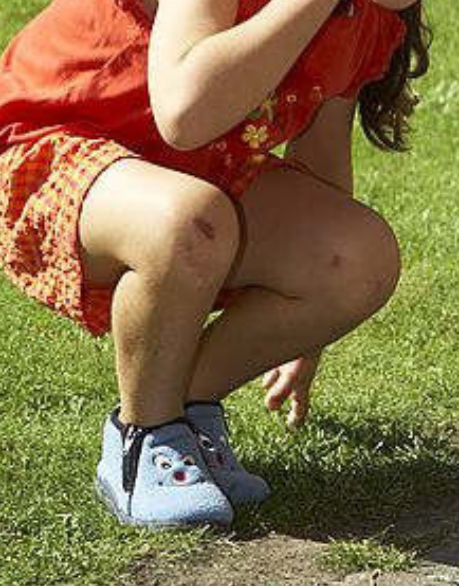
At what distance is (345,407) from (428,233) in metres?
1.10

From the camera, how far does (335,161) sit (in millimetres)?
3907

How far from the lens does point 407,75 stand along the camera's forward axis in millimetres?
3856

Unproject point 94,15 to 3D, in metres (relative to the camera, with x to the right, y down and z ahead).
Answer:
(-0.21, -0.42, 3.66)

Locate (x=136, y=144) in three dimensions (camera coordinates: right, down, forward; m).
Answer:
(-0.14, -0.22, 3.63)

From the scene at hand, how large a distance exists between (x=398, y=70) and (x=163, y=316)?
67 centimetres

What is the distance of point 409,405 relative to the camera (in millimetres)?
4049

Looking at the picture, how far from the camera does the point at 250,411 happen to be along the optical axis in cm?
404

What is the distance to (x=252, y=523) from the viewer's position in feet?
11.5

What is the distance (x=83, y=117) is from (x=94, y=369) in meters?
0.64

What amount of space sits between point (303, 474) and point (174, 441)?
290mm

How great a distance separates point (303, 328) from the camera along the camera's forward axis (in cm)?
365

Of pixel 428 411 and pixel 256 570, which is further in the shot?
pixel 428 411

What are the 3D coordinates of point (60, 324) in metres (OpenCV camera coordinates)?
(-0.31, 0.06, 4.39)

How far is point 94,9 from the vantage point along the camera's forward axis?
3.66 m

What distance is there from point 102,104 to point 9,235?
25 cm

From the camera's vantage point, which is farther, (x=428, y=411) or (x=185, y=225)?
(x=428, y=411)

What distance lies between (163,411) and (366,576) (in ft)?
1.35

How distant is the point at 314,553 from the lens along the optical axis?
3391 mm

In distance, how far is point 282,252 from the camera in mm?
3657
